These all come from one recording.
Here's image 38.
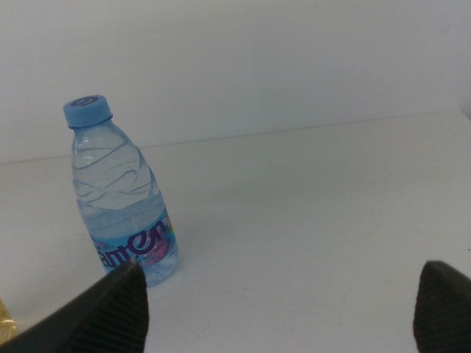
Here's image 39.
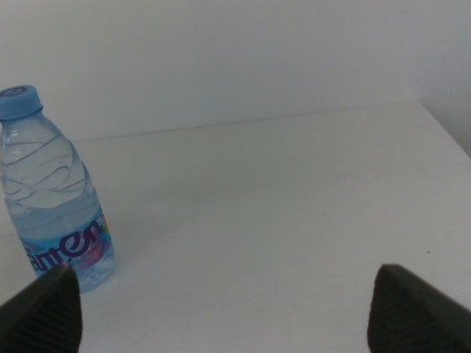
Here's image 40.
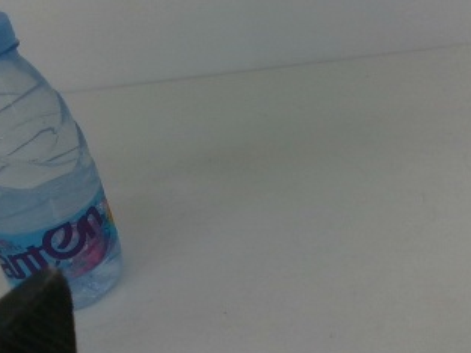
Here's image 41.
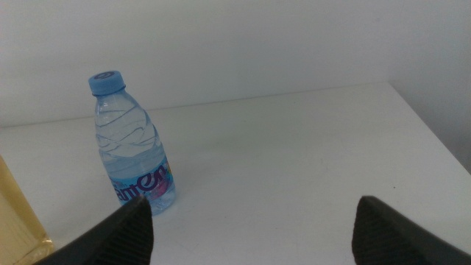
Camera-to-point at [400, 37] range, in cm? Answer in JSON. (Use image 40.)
{"result_cm": 61.4}

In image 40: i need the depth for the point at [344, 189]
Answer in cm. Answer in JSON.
{"result_cm": 45.0}

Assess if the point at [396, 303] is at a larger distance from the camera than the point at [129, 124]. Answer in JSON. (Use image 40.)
{"result": false}

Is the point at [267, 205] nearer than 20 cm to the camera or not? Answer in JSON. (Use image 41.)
{"result": false}

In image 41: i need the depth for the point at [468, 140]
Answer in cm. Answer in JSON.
{"result_cm": 66.4}

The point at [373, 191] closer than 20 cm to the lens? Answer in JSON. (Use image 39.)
{"result": false}

